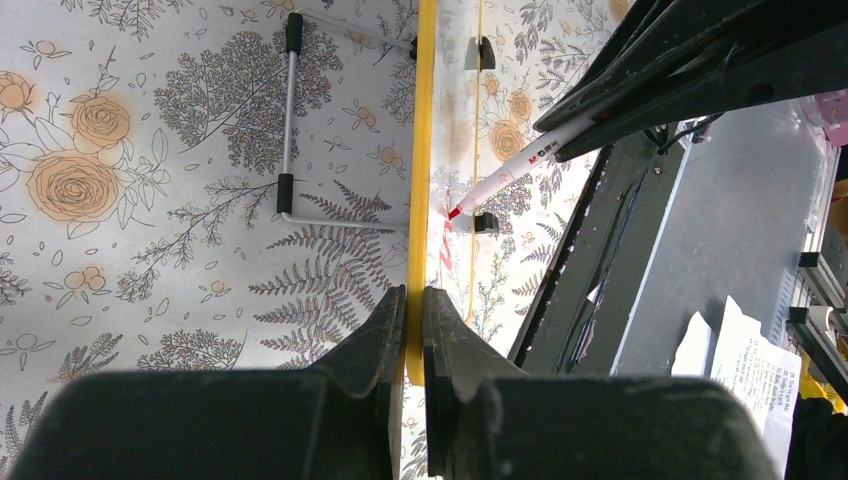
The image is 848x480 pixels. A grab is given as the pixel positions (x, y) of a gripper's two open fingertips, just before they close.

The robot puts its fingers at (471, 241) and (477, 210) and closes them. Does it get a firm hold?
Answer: Yes

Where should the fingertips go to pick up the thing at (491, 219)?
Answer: [[474, 204], [474, 245]]

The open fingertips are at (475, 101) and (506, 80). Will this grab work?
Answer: No

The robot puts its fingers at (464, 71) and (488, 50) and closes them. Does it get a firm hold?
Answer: Yes

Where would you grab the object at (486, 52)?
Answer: [[463, 84], [494, 41]]

